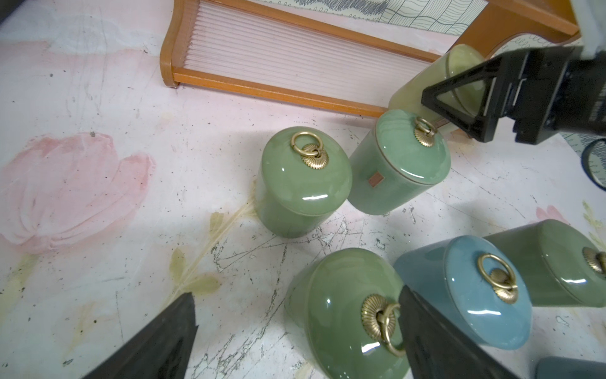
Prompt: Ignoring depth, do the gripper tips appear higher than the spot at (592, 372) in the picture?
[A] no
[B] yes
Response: B

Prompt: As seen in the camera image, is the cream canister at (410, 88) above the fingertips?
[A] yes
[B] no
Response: A

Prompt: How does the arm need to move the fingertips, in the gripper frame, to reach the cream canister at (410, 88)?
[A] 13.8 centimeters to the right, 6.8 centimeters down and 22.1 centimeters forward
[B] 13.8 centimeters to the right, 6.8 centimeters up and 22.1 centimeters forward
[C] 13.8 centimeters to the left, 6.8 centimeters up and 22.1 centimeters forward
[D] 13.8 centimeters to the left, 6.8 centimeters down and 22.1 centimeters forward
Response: B

